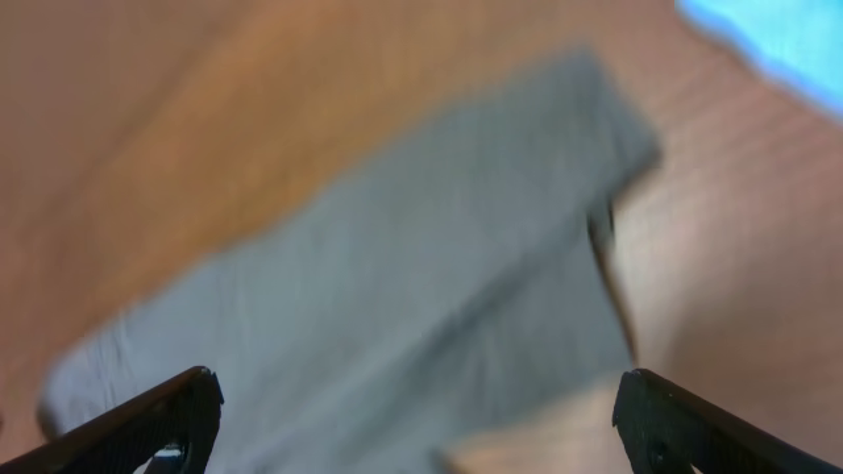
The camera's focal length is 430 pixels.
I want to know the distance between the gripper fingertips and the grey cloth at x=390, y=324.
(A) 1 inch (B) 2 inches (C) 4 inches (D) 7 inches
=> D
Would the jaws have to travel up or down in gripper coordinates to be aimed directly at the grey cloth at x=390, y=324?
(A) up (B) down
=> B
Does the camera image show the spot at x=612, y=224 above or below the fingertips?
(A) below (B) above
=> B
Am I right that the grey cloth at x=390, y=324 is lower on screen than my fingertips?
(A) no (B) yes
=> A
